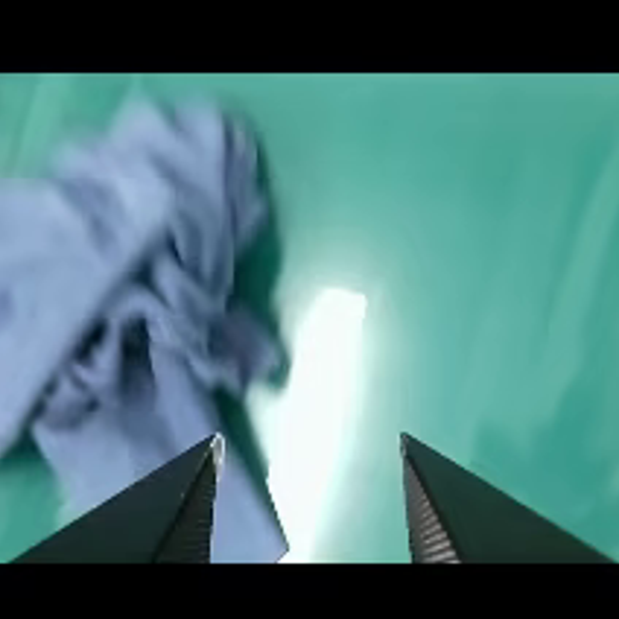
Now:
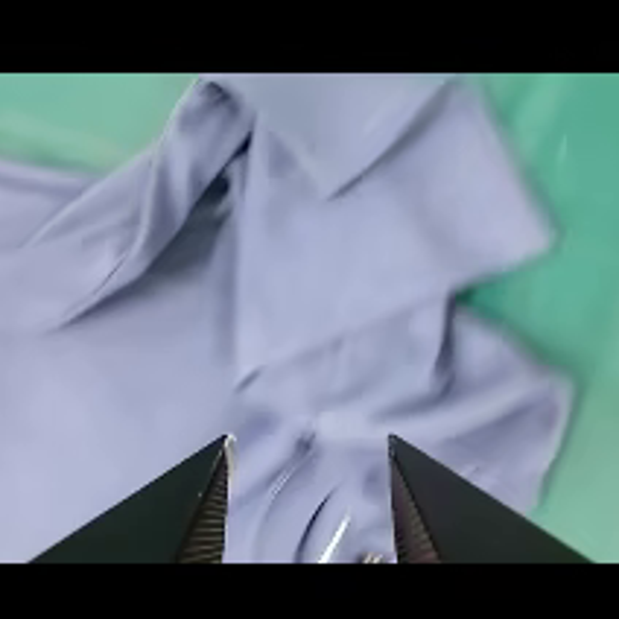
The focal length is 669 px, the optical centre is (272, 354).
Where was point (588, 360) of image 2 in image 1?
out of view
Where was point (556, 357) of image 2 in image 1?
out of view
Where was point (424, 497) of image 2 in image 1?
on the gripper
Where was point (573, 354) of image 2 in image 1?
out of view
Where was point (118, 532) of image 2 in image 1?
on the gripper
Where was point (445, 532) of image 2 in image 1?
on the gripper
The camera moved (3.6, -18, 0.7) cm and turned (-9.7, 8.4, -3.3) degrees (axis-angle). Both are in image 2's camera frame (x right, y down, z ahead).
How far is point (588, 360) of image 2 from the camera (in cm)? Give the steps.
In image 1: out of view, so can't triangulate
Depth ≈ 34.0 cm
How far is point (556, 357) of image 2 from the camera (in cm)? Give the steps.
In image 1: out of view, so can't triangulate
Depth ≈ 34.4 cm
